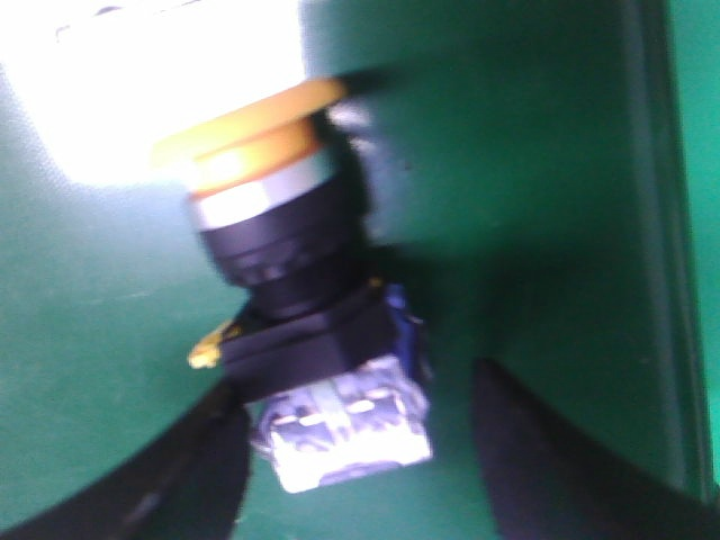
0.08 metres — is point (19, 32) closer than that to the camera?
Answer: No
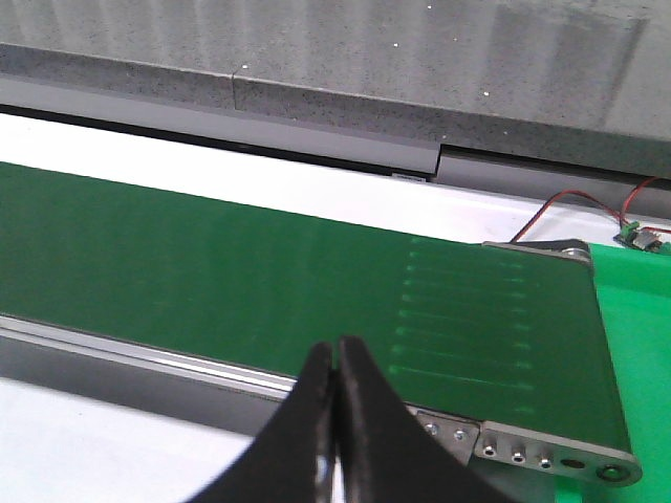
0.84 metres — is point (521, 283) closer than that to the camera?
Answer: Yes
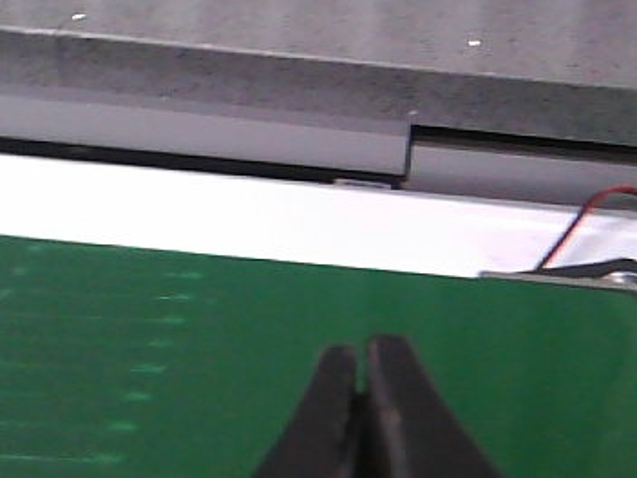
1 metre — is point (181, 247) closer than that to the camera?
Answer: Yes
